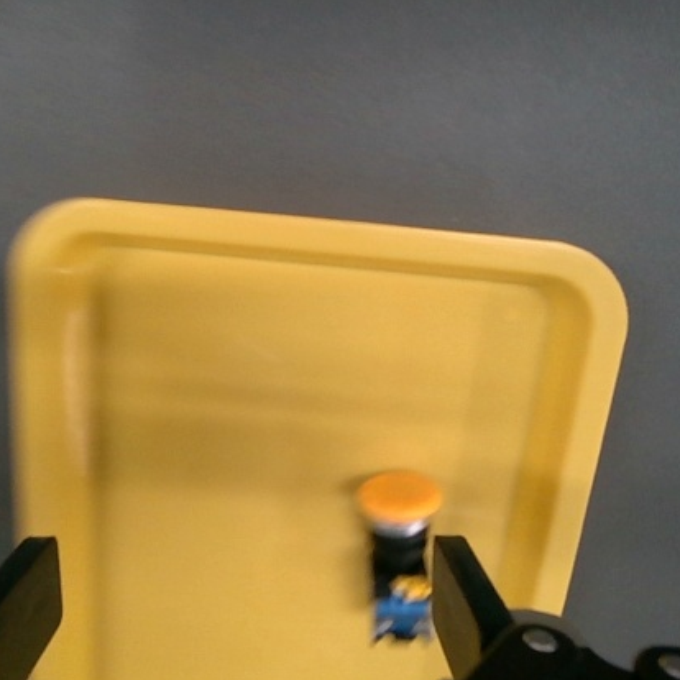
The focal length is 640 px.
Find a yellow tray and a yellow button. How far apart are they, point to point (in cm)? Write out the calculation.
Yellow tray: pixel (222, 365), depth ≈ 31.4 cm
Yellow button: pixel (393, 496), depth ≈ 30.0 cm
Offset in the image plane ≈ 10.2 cm
Depth offset = 31.4 − 30.0 = 1.4 cm
Distance = √(offset in the image plane² + depth offset²) = √(10.2² + 1.4²) = 10.3 cm
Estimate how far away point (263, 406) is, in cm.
31.7
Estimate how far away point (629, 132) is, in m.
0.27
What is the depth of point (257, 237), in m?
0.27
